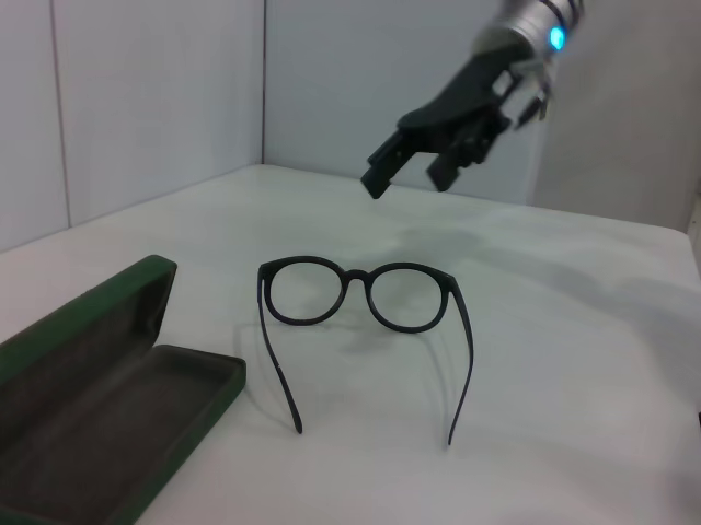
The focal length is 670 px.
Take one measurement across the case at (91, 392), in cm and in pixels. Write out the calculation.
Real size ≈ 9.9 cm
Opposite edges: (45, 317), (155, 496)
Size in pixels = √((155 − 45)² + (496 − 317)²) = 210 px
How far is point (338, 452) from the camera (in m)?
0.366
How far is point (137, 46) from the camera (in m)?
0.707
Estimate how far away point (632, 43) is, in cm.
167.0
